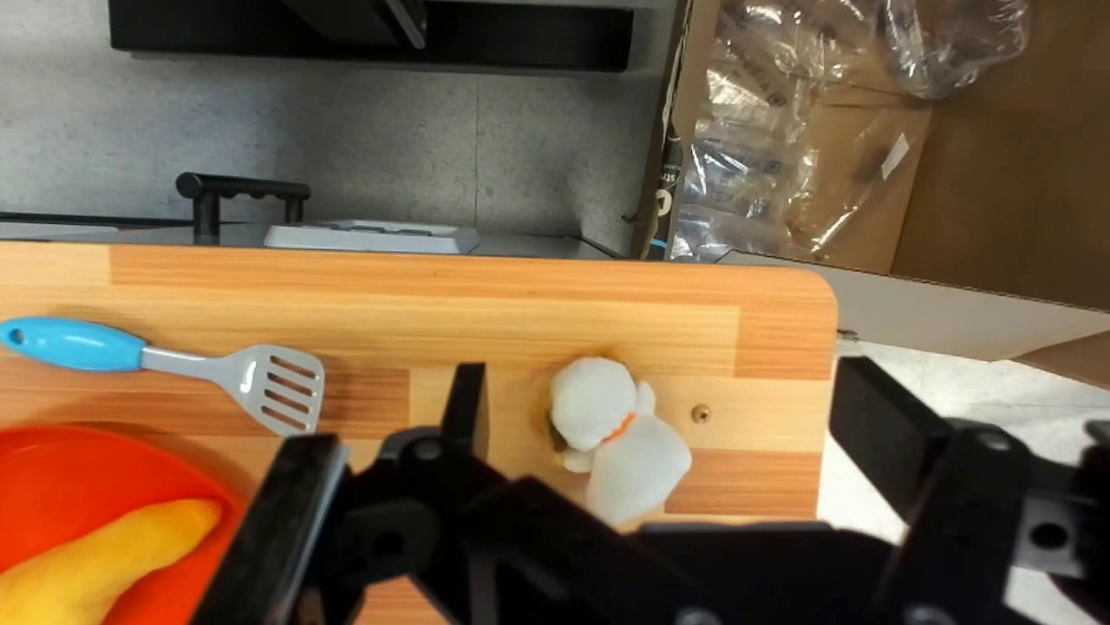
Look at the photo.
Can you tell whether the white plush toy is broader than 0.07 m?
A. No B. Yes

A

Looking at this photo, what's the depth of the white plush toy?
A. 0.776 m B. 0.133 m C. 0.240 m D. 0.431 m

C

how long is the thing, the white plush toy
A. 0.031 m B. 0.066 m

B

